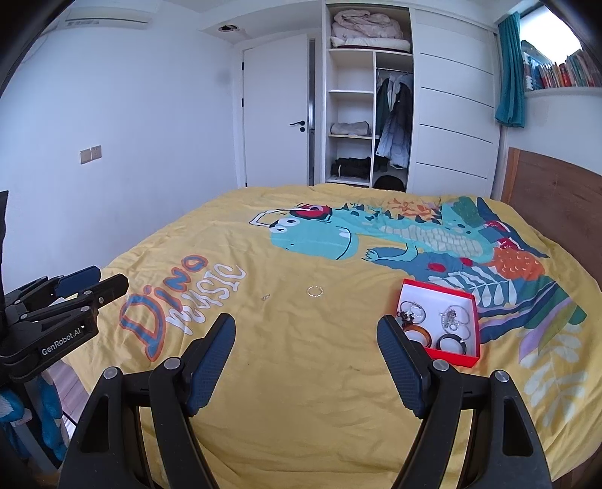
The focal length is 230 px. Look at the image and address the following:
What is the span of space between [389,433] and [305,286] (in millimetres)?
413

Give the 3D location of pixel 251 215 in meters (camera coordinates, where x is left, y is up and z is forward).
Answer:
(0.250, 0.188, 1.032)

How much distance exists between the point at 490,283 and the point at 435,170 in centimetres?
121.5

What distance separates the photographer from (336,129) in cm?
167.3

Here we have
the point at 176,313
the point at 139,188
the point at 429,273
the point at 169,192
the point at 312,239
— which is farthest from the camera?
the point at 169,192

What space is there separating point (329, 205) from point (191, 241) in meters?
0.653

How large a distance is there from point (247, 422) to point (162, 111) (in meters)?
2.100

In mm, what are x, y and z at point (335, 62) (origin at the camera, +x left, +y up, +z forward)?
(-255, 1708, 1500)

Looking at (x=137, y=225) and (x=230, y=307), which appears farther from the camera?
(x=137, y=225)

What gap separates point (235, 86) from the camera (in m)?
2.011

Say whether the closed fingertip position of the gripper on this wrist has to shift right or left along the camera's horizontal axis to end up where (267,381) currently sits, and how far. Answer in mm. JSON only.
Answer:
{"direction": "left", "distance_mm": 69}

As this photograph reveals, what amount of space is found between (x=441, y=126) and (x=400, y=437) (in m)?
1.800

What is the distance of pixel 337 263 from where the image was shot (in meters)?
0.687

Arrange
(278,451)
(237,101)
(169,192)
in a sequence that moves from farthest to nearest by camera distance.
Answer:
(237,101)
(169,192)
(278,451)

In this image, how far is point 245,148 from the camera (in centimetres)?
238.9

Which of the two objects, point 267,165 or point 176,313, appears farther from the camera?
point 267,165

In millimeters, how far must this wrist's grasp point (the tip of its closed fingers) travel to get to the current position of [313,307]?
415

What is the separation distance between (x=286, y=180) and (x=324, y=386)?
223.4cm

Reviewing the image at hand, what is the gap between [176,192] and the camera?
5.796 feet

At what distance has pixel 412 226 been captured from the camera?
35.96 inches

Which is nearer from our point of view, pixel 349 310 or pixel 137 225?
pixel 349 310

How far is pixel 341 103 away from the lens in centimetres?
182.7

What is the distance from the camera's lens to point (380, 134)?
1560 millimetres

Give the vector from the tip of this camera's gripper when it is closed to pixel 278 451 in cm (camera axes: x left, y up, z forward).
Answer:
(4.2, -24.9, 12.0)

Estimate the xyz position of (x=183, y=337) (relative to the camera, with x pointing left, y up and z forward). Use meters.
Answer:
(0.257, -0.169, 0.418)

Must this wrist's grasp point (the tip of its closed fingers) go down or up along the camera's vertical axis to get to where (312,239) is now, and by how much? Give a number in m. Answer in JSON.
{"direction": "up", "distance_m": 0.099}

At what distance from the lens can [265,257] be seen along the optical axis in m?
0.719
